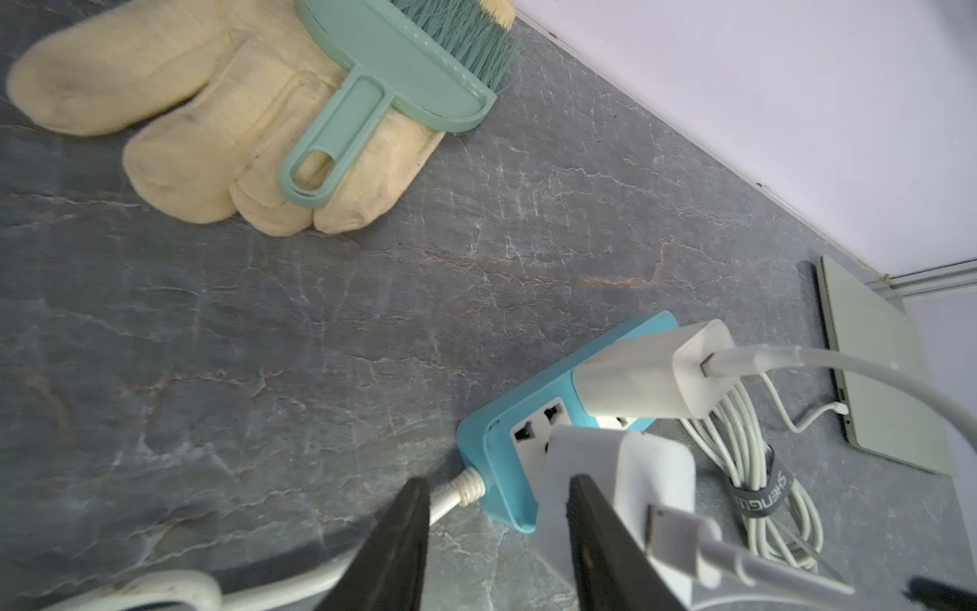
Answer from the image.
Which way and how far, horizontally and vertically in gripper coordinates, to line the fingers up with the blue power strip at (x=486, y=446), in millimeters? 2mm left / 34mm down.
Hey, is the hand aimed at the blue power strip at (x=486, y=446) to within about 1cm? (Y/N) N.
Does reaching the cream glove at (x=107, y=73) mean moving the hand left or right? Left.
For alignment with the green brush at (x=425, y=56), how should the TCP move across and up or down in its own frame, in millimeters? 39mm left / 118mm up.
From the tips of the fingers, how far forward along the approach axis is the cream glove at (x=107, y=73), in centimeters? 9.5cm.
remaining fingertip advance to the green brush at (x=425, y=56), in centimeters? 18.1cm.
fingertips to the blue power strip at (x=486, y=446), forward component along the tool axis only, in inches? 1.8in.
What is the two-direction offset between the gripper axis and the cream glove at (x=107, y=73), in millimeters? 150mm left / 102mm up.
